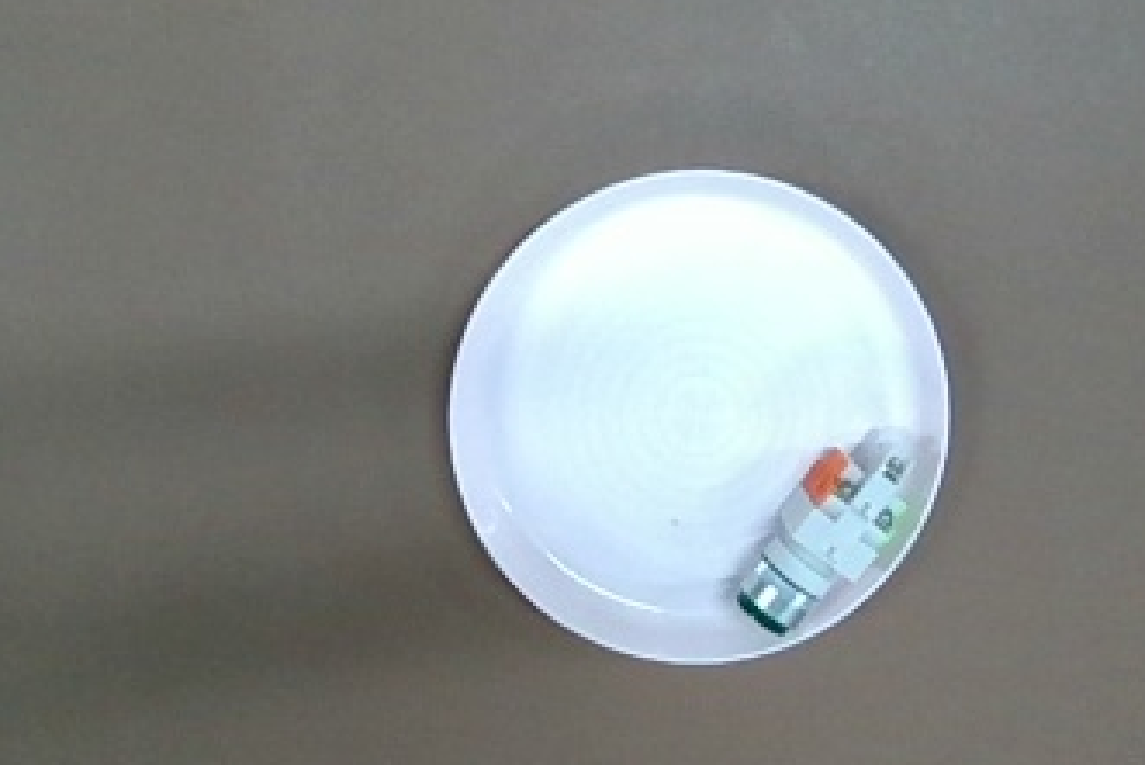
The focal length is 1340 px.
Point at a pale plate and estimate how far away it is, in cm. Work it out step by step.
Location: (697, 334)
Edges: (451, 417), (946, 417)
Size in pixels = 946 - 451 = 495 px
Real size ≈ 18.4 cm
Distance from the camera = focal length × real size / size in pixels = 1340 × 18.4 / 495 = 49.8 cm
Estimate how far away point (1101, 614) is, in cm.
53.0
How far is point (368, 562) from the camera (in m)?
0.51
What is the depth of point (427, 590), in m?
0.51
